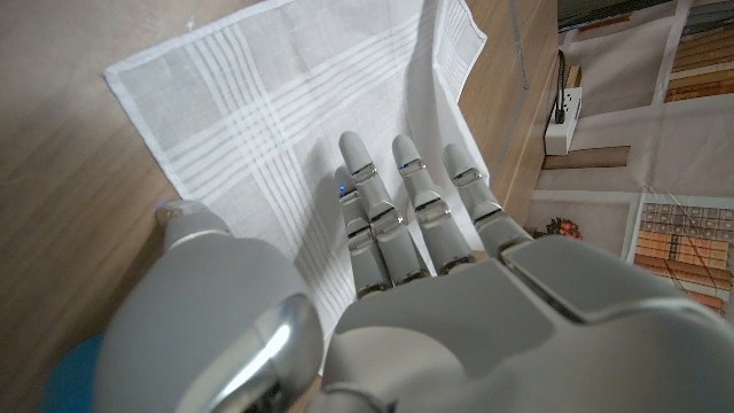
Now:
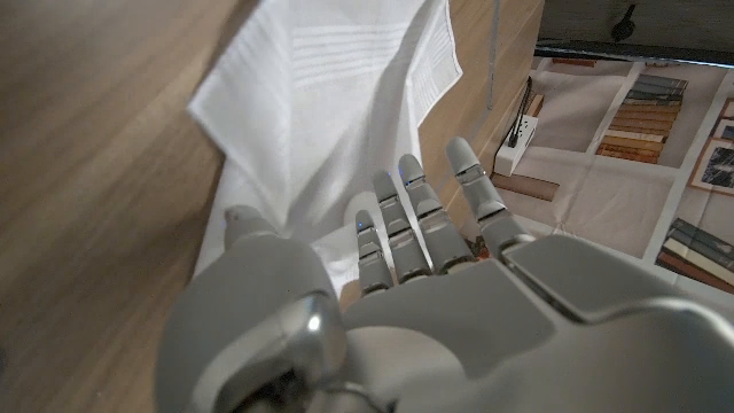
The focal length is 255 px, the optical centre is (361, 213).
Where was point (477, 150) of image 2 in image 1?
[524, 134]
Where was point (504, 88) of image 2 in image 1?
[536, 66]
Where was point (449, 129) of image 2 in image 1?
[490, 113]
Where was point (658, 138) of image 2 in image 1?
out of view
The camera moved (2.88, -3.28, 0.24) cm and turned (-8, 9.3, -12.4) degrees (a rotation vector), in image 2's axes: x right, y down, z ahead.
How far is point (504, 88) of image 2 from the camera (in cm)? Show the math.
Same point in image 1: (536, 66)
Lens distortion: small, but non-square pixels can throw off triangulation
Estimated depth ~ 50.9 cm
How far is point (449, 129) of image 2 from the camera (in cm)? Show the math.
Same point in image 1: (490, 113)
Lens distortion: small, but non-square pixels can throw off triangulation
Estimated depth ~ 38.9 cm
